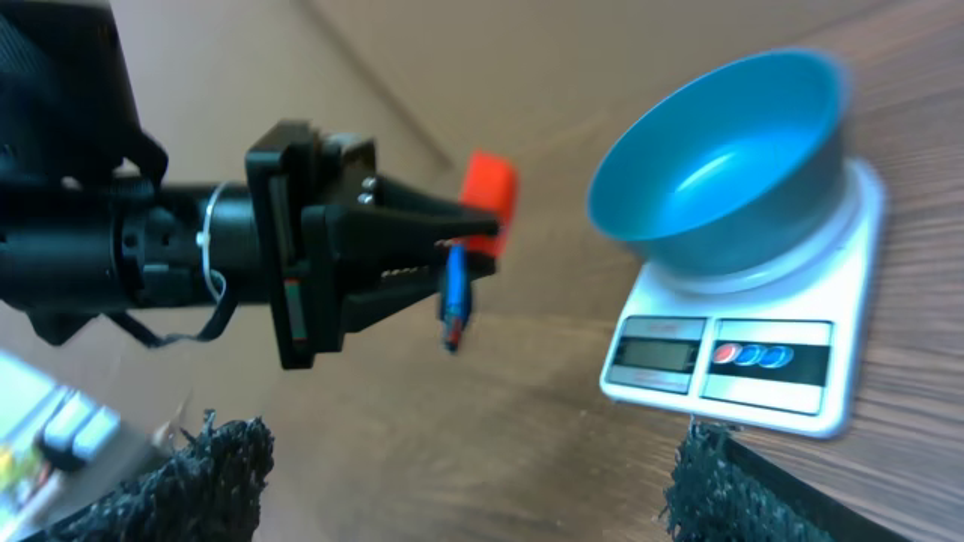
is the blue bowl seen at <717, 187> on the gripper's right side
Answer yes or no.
yes
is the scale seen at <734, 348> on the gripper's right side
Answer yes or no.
yes
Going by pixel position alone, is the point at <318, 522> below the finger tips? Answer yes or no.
yes
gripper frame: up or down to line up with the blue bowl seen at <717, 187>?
down
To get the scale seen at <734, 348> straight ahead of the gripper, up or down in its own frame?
down
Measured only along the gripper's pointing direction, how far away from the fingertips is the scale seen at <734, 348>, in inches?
7.2
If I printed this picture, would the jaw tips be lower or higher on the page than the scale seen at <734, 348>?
lower
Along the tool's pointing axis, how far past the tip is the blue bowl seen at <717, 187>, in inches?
11.9
